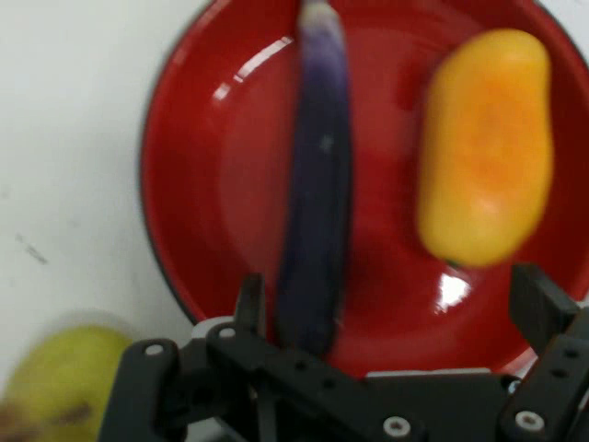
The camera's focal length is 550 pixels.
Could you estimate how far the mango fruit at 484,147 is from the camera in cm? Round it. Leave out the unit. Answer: 24
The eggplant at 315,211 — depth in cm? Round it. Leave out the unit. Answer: 29
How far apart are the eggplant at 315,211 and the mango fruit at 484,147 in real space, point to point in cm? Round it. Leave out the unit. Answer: 9
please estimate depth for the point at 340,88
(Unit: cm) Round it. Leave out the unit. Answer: 29
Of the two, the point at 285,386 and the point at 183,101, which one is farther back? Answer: point at 183,101
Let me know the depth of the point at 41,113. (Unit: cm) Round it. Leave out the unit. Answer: 33
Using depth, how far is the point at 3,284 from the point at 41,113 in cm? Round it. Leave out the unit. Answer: 10
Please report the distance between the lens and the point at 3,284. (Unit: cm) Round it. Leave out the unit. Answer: 32
